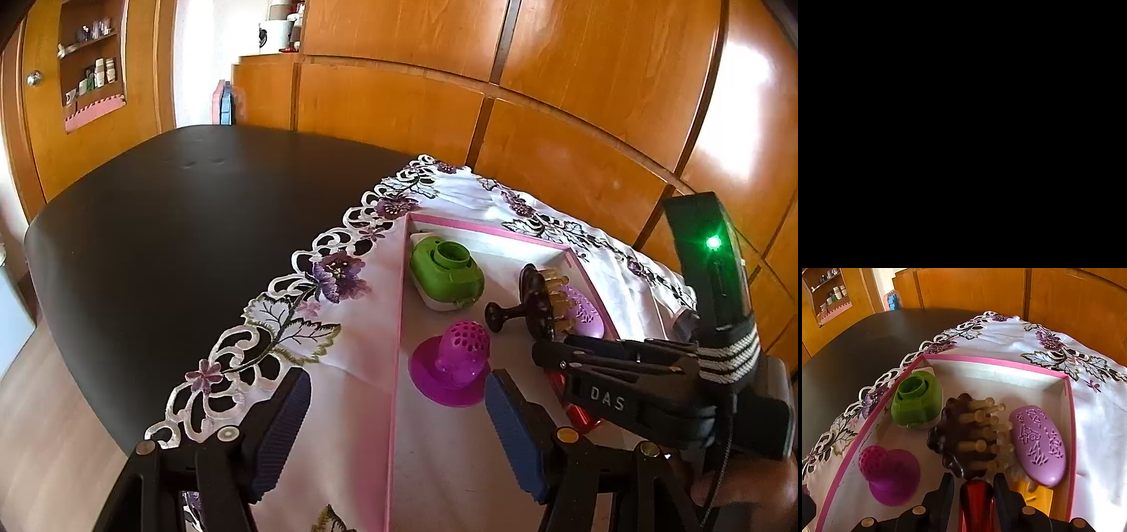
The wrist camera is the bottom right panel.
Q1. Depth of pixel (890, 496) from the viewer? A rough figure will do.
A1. About 13 centimeters.

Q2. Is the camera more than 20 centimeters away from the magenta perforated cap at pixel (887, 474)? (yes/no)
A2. No.

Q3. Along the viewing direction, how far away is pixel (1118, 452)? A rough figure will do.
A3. About 13 centimeters.

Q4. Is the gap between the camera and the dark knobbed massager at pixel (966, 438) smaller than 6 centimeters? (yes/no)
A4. No.

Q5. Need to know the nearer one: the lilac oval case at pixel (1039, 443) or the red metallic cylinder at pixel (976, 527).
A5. The red metallic cylinder.

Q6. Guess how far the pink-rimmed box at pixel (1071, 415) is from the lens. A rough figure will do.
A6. About 13 centimeters.

